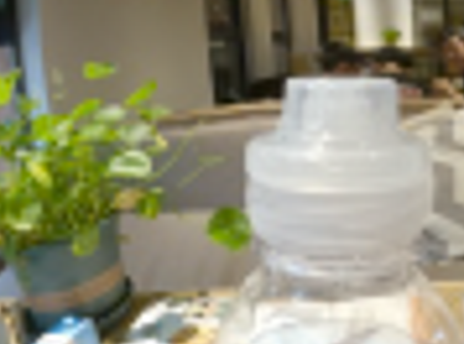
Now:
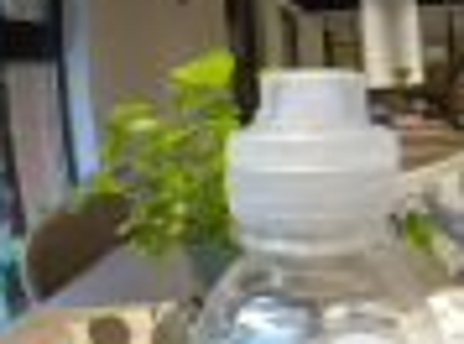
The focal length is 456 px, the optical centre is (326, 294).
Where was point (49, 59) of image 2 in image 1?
[5, 43]
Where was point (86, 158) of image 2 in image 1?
hidden
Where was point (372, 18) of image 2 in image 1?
out of view
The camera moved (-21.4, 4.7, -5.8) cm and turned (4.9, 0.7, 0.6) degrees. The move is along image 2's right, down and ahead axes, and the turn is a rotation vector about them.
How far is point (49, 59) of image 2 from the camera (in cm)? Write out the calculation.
Same point in image 1: (5, 43)
Lens distortion: too large to triangulate
Depth ≈ 135.4 cm
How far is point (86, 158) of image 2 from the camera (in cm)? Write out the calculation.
Same point in image 1: hidden, so can't triangulate
Depth ≈ 161.8 cm
